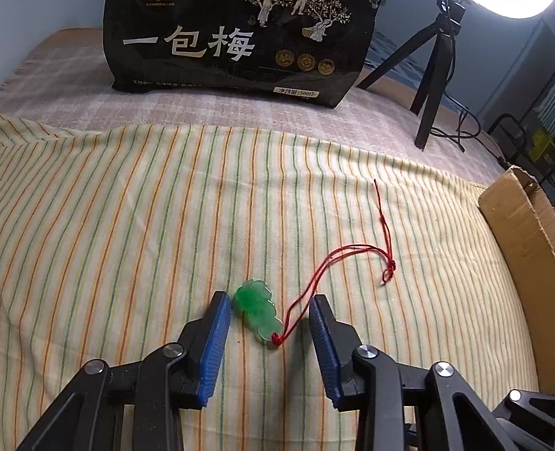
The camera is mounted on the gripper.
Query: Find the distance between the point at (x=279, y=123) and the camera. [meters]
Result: About 0.208m from the camera.
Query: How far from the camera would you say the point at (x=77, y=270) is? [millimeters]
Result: Roughly 99mm from the viewpoint.
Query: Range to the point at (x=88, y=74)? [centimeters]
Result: Around 19.1cm.
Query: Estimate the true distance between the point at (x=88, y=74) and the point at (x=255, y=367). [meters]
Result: Roughly 0.304m.
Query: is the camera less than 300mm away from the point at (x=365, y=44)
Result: Yes
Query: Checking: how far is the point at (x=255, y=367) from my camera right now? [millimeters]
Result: About 104mm.
